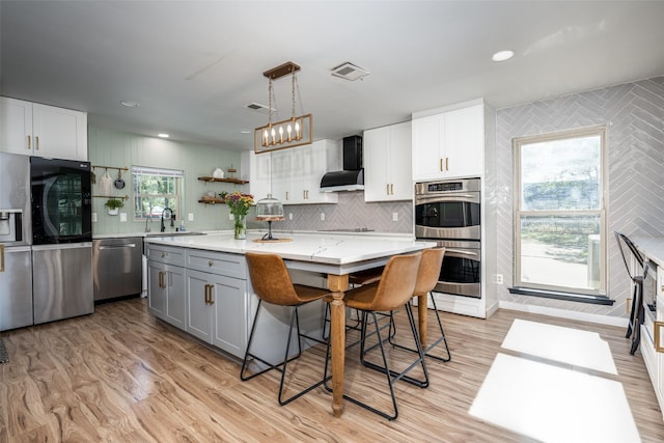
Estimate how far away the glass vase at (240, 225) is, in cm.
319.1
